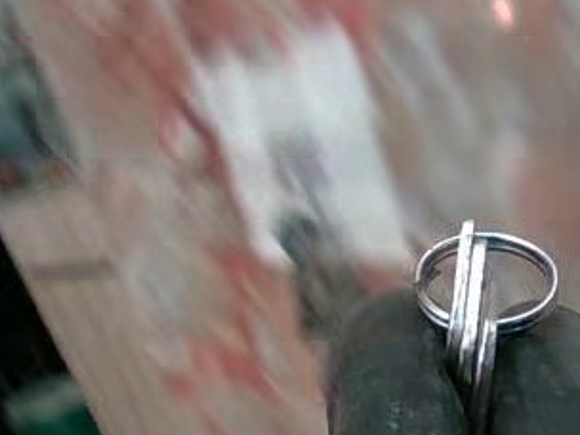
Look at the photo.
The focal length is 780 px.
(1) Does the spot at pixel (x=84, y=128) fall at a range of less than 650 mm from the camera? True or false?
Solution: true
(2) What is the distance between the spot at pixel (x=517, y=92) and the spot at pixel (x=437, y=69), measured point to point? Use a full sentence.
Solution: As the crow flies, the spot at pixel (x=517, y=92) to the spot at pixel (x=437, y=69) is 35 mm.
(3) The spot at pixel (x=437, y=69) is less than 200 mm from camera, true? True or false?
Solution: false
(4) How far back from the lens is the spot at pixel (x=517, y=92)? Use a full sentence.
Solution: The distance between the camera and the spot at pixel (x=517, y=92) comes out to 267 mm.
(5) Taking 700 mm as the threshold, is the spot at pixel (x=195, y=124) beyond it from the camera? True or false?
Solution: false
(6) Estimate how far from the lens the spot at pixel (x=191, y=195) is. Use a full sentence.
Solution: The spot at pixel (x=191, y=195) has a depth from the camera of 428 mm.
